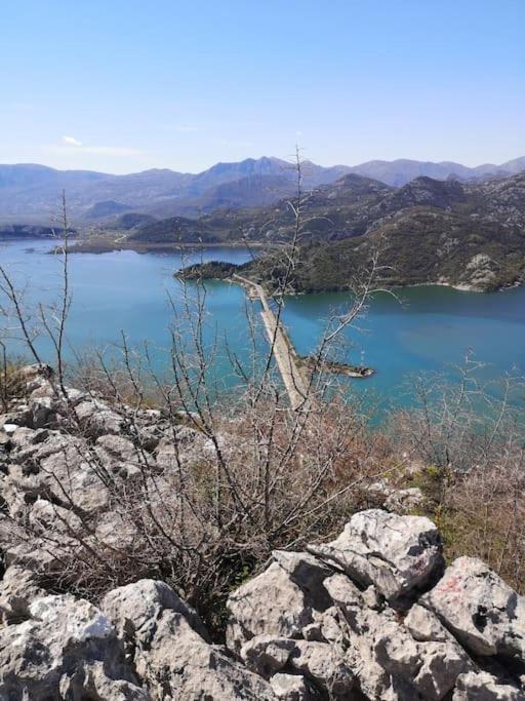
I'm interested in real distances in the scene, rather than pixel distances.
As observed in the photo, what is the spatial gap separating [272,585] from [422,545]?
4.16 ft

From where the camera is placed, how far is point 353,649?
3.62m

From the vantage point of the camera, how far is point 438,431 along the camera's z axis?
12477mm

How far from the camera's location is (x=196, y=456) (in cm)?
539

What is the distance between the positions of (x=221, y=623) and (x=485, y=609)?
235cm

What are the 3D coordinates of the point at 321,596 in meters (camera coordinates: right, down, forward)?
(0.49, 2.02, 4.08)

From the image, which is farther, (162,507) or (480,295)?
(480,295)

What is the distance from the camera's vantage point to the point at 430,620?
343 centimetres

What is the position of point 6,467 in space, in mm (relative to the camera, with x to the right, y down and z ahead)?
(-3504, 1601, 6797)

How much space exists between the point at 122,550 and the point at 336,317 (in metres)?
3.11

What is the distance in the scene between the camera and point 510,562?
5.35 meters

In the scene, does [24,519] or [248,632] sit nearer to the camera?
[248,632]

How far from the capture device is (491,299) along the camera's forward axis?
65.6m

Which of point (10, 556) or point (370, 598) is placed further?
point (10, 556)

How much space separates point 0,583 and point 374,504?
4304 millimetres

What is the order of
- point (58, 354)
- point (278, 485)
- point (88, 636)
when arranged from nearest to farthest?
1. point (88, 636)
2. point (58, 354)
3. point (278, 485)

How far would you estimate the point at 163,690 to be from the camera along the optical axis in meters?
3.23

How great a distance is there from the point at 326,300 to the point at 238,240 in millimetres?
58866

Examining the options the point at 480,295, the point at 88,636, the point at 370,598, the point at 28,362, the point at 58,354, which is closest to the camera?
the point at 88,636

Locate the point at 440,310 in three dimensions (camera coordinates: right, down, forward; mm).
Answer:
(21712, -4881, 60562)

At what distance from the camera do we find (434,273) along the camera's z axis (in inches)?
3004

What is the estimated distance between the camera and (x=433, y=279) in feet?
247

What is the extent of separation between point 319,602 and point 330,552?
0.40 meters
